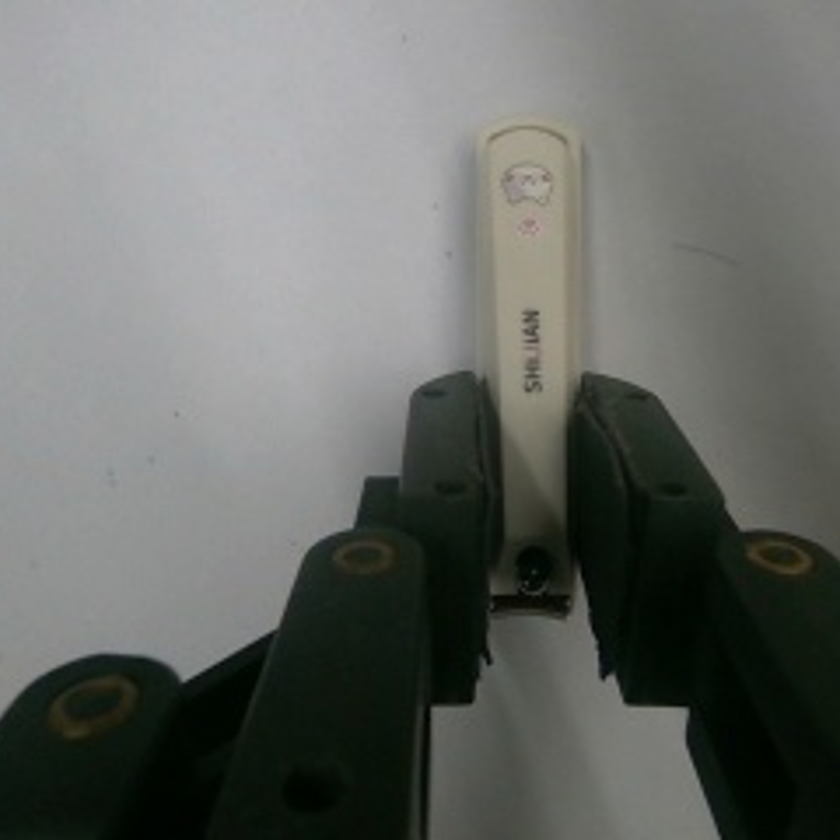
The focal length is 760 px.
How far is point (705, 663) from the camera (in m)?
0.072
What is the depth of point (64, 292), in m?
0.115
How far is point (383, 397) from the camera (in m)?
0.114
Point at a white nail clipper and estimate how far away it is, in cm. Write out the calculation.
Pixel: (526, 148)
Edges: (530, 120), (530, 610)
Apparent size = 610 - 120 = 490 px
True size ≈ 6.1 cm
Depth = focal length · true size / apparent size = 760 · 6.1 / 490 = 9.5 cm
